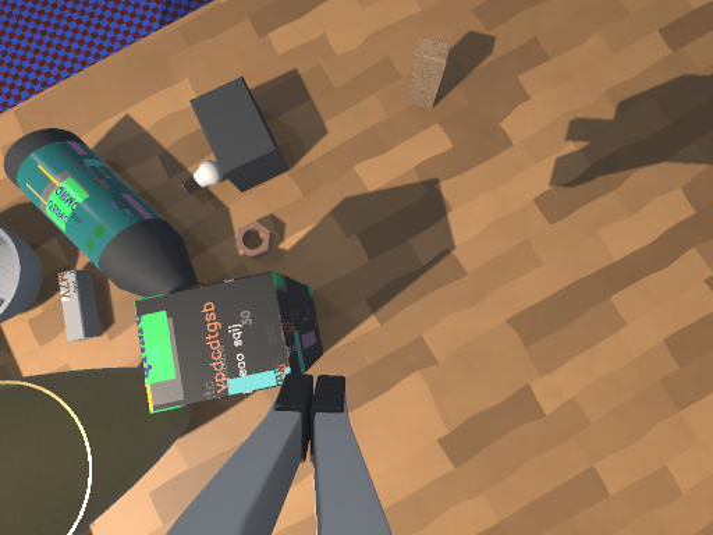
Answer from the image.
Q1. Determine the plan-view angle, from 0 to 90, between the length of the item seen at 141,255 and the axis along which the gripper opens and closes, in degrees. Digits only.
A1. 40

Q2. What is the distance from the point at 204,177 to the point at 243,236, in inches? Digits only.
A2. 2

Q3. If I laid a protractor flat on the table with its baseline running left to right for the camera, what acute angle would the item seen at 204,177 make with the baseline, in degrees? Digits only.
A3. 34

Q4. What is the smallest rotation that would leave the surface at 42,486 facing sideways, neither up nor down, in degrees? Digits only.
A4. 5

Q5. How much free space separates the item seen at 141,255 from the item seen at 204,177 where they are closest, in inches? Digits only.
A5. 1

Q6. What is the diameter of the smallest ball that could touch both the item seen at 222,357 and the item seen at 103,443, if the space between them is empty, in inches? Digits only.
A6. 1

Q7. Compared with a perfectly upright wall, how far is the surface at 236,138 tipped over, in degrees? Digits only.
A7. 90

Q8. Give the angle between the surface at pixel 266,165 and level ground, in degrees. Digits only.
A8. 90

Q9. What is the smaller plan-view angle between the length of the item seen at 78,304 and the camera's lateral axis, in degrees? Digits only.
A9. 77

